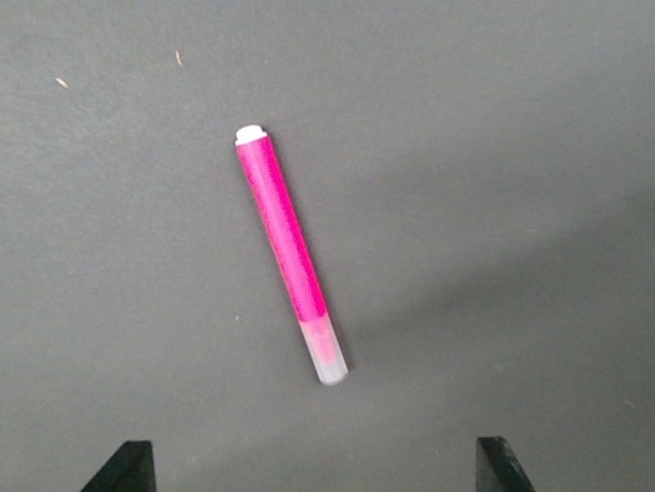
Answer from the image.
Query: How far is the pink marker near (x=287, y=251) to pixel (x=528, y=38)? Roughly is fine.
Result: 0.16 meters
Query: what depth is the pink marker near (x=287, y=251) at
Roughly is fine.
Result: 0.27 meters
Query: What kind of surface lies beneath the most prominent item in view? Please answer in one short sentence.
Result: The item is resting on a plain grey surface.
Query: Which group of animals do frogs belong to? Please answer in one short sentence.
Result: Frogs are amphibians.
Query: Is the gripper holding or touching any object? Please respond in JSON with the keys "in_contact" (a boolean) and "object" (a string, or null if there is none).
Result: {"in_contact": false, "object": null}
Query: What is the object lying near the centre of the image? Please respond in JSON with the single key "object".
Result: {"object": "marker"}
